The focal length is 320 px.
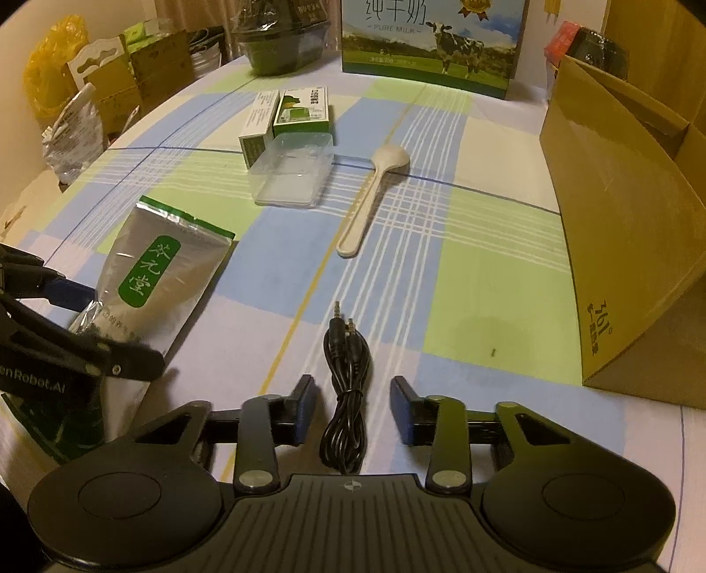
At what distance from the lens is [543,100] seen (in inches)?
17.50

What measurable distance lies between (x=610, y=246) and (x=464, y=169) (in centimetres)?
17.3

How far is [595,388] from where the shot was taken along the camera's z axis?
167mm

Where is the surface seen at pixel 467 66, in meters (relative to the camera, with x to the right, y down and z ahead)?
(0.180, -0.371, 0.390)

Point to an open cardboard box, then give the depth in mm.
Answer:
[618,220], 151 mm

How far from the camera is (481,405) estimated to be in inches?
6.56

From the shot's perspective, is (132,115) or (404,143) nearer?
(404,143)

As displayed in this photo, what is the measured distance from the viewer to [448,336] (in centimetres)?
19.3

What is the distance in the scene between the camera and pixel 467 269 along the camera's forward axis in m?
0.223

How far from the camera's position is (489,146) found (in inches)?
12.76

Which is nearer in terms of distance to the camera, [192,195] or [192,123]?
[192,195]

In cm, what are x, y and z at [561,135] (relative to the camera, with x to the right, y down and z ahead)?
(21.8, -17.7, 25.9)

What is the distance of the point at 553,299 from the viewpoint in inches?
8.17

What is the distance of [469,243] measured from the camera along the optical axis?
0.237 m

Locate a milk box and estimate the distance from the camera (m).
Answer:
(433,44), 0.378 m

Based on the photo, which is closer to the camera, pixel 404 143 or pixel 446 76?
pixel 404 143

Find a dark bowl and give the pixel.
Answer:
(282,39)

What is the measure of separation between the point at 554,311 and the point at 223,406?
8.79 inches

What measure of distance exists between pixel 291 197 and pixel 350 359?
0.159 meters

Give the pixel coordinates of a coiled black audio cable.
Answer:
(347,388)

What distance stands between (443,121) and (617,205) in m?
0.267
